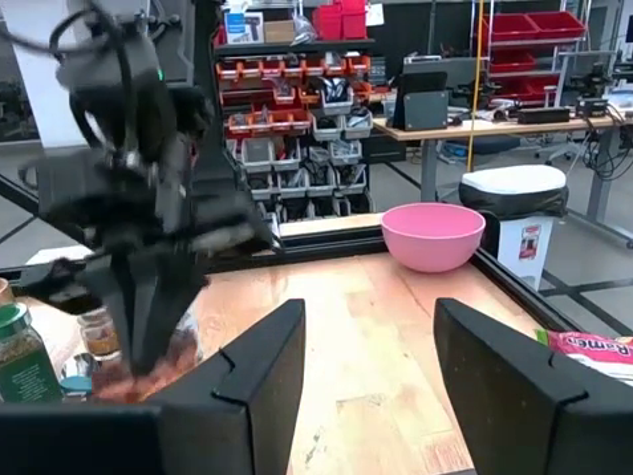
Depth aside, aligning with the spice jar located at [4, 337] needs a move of 284 millimetres to the left and 148 millimetres down.
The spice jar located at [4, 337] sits 361 millimetres from the camera.
